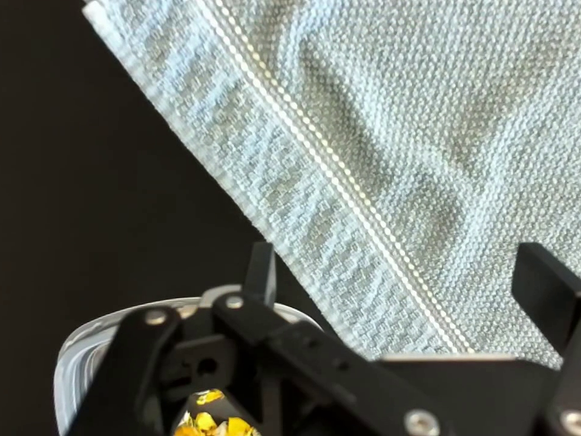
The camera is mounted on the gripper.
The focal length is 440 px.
How far from the camera would you say the spot at 307,106 is?
9.7 in
Could you tell me how far apart the spot at 307,106 and the spot at 140,186 really are?
4.4 in
Compute the norm of the vector from the spot at 180,99 to the spot at 182,134.
0.8 in
Quick one: depth of the spot at 140,186?
10.7 in
Distance of the spot at 96,30 relative to the spot at 44,221?
4.7 in
Depth estimate for the spot at 44,221, please.
11.1 in
